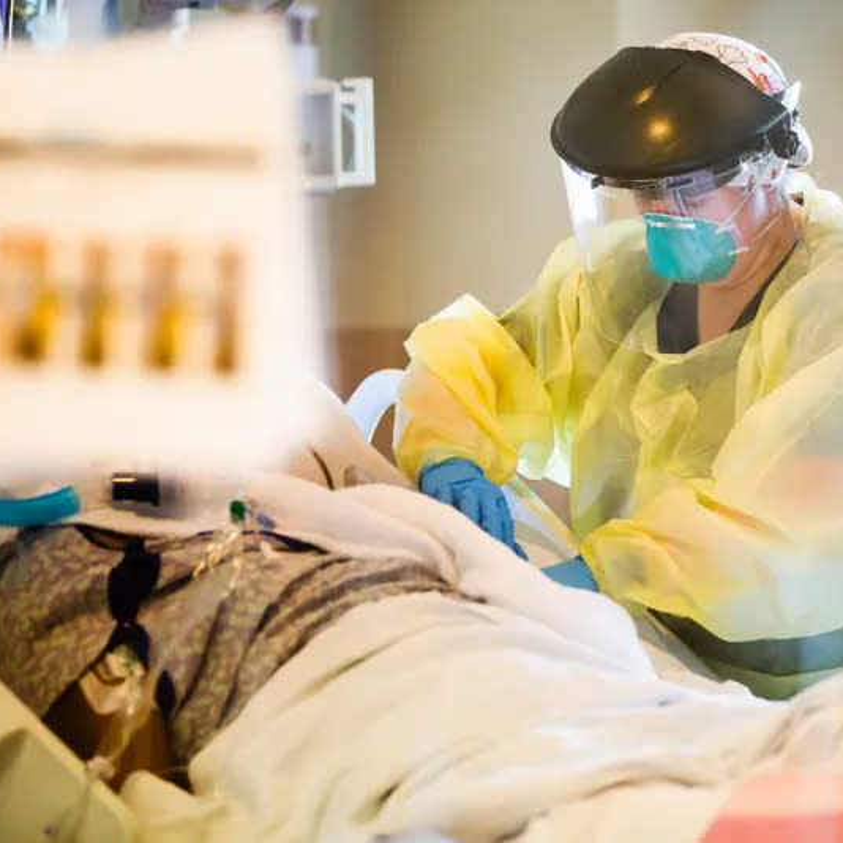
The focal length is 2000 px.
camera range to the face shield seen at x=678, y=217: 202.3 centimeters
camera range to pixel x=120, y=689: 174.1 centimeters
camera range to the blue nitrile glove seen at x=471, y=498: 204.2 centimeters
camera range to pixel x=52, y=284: 151.1 centimeters
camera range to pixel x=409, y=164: 205.1 centimeters
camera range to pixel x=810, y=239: 207.9 centimeters
